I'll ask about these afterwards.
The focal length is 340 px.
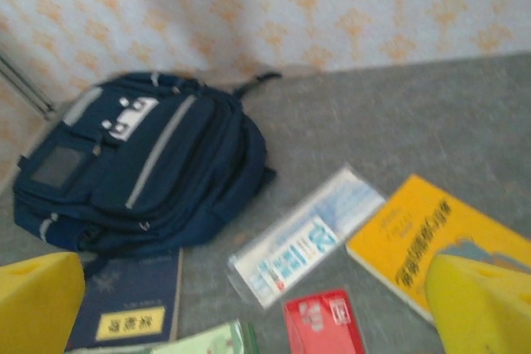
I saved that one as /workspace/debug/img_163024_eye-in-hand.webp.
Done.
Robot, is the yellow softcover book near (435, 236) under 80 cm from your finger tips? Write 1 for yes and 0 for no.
1
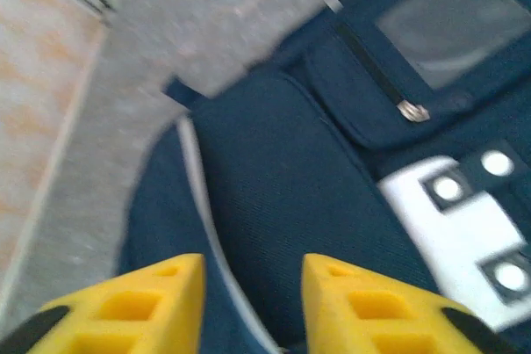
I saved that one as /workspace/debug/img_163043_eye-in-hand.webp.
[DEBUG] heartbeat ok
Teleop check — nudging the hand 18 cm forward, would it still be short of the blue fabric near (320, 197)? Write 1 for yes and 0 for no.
0
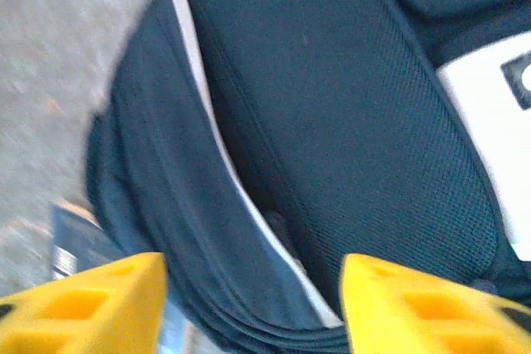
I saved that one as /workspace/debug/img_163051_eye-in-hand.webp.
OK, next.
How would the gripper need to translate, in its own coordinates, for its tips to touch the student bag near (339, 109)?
The fingertips need to go 4.4 cm right, 0.8 cm up and 10.0 cm forward.
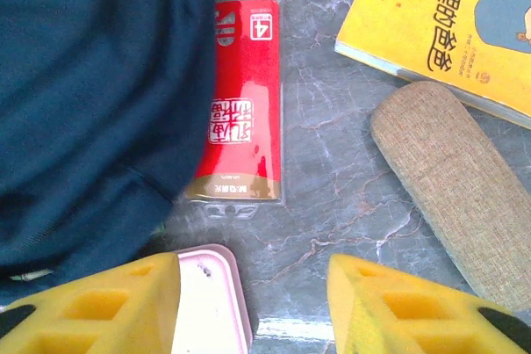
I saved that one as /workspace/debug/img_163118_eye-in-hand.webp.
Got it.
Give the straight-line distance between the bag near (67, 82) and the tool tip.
16.0 cm from the fingertips.
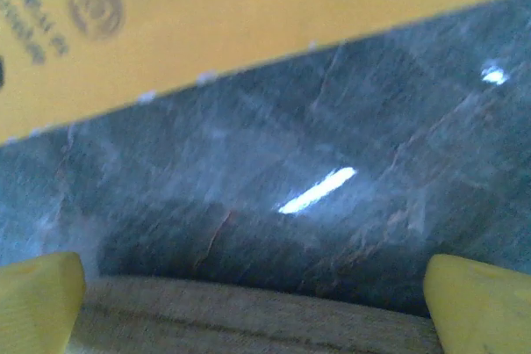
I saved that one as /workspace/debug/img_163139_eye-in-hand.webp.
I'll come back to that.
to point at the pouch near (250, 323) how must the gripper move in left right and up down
0.1 cm left and 1.3 cm down, then it's aligned.
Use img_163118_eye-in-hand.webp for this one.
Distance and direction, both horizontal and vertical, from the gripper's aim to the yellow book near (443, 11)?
The offset is 13.7 cm right and 4.8 cm up.
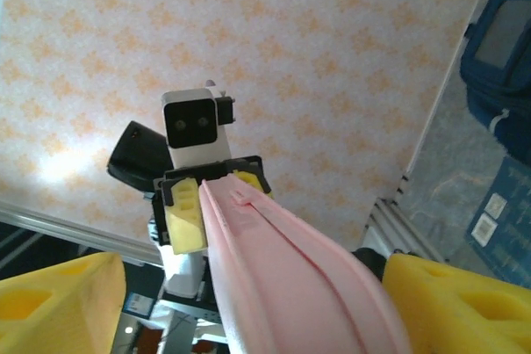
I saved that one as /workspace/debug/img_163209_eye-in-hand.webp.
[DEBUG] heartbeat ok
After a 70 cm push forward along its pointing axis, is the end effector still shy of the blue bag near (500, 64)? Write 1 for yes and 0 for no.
0
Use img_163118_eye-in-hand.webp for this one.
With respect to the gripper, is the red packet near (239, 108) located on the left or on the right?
Left, no doubt.
